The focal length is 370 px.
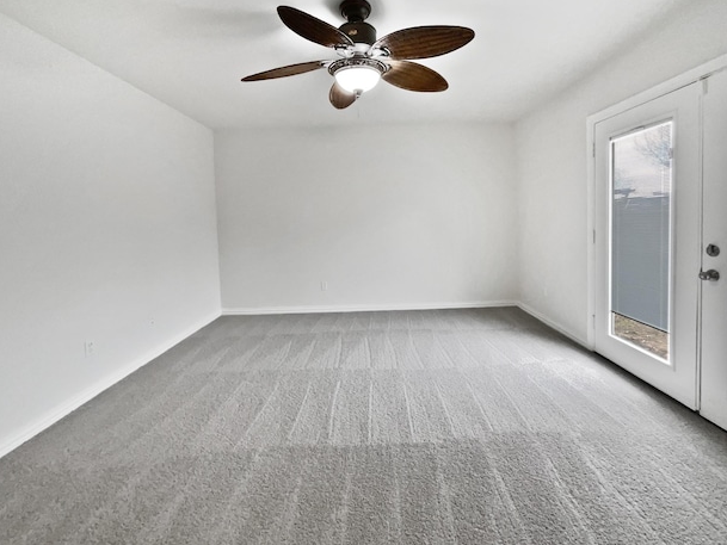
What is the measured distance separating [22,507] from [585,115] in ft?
15.1

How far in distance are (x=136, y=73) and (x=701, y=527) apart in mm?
4429

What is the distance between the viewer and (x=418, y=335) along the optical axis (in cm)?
397

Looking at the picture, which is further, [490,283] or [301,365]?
[490,283]

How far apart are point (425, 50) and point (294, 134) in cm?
325

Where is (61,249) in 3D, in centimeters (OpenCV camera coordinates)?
(-206, -15, 253)

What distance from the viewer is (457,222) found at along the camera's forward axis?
16.6 ft

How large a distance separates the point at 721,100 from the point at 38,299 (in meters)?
4.19

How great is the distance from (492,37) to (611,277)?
2.10m

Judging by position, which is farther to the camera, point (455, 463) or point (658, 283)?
point (658, 283)

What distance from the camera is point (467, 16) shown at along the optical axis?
230cm

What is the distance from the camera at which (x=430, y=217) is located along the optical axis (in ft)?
16.6

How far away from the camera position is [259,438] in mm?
2130

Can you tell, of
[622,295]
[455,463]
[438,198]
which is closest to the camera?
[455,463]

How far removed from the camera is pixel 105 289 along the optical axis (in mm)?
2951

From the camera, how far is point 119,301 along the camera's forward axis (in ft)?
10.2

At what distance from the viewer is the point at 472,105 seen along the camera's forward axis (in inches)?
162

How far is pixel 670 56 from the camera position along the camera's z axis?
2344 mm

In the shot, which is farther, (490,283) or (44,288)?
(490,283)

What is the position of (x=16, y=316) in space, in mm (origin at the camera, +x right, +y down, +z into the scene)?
(-2065, 263, 2213)

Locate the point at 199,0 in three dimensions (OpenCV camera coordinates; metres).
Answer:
(-0.93, -1.55, 2.10)

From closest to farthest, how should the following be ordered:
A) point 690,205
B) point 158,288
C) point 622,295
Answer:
point 690,205 → point 622,295 → point 158,288

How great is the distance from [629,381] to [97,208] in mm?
4224
